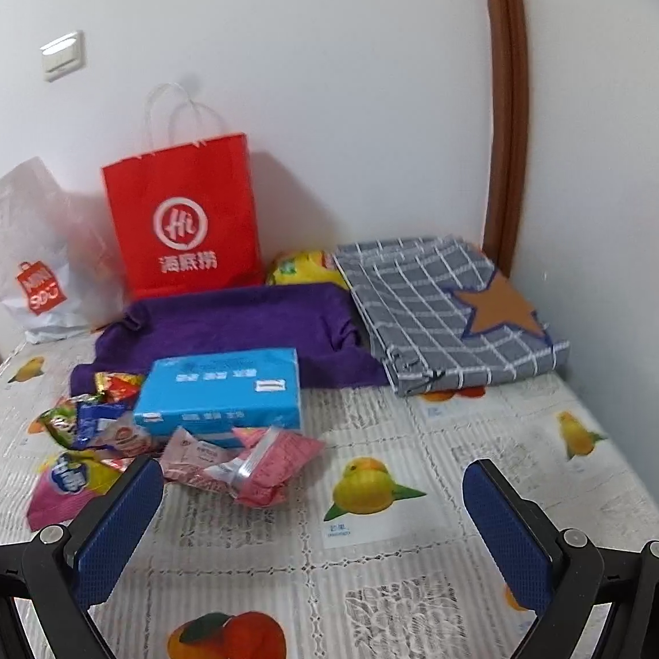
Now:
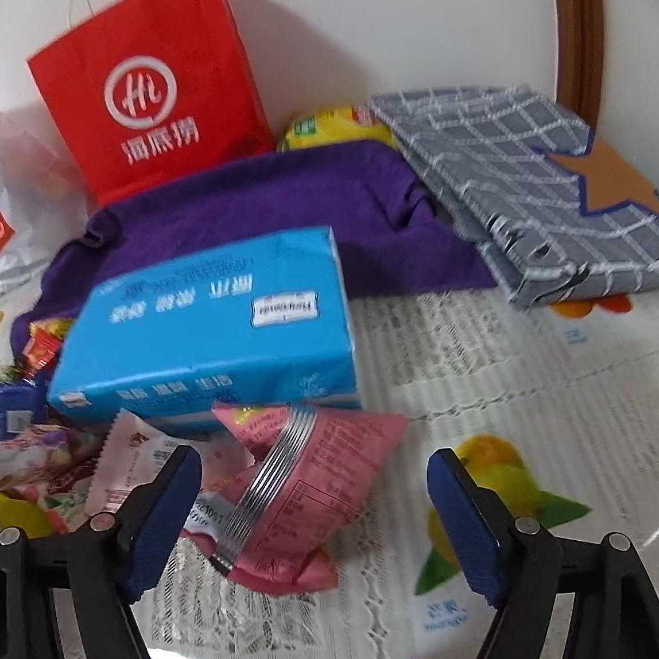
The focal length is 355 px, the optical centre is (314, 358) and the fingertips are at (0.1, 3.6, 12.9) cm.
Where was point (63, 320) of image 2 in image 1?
[129, 375]
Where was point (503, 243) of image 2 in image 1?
[391, 360]
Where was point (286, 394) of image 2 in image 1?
[267, 423]
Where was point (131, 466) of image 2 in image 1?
[182, 454]
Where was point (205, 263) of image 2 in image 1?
[229, 359]
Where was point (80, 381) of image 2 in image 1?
[157, 408]
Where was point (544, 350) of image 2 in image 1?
[410, 418]
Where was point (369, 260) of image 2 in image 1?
[315, 367]
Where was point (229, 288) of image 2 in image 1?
[244, 374]
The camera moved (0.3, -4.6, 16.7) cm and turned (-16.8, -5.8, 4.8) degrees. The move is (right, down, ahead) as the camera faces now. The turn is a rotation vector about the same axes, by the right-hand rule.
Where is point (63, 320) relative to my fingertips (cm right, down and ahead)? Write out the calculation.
Match in image 1: (129, 375)
Lens distortion: too large to triangulate
Depth ≈ 18.5 cm
Right of the camera ≈ -16.1 cm
Down from the camera ≈ -2.4 cm
Offset = (right, down, depth) - fingertips = (-16.1, -2.4, 18.5) - (0.1, 3.6, 12.9) = (-16.2, -6.0, 5.6) cm
Between the fingers? no
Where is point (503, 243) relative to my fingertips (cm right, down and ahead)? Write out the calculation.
Match in image 1: (391, 360)
Lens distortion: too large to triangulate
Depth ≈ 17.8 cm
Right of the camera ≈ 11.1 cm
Down from the camera ≈ -6.7 cm
Offset = (right, down, depth) - fingertips = (11.1, -6.7, 17.8) - (0.1, 3.6, 12.9) = (11.0, -10.3, 4.9) cm
Between the fingers? no
